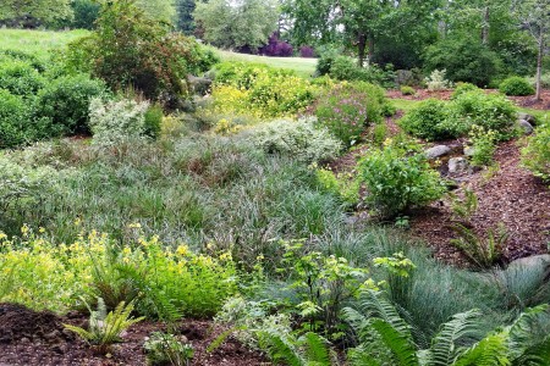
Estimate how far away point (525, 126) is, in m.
10.63
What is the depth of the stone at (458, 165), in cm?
925.8
